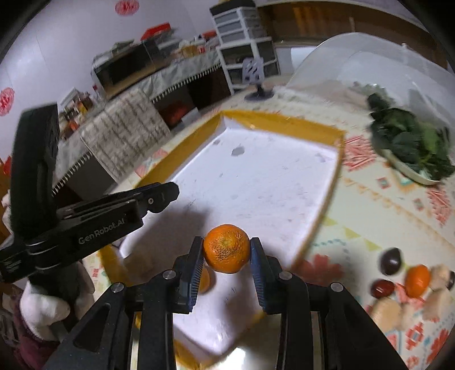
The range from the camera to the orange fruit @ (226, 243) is 10.6 cm.
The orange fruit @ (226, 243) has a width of 3.0 cm.
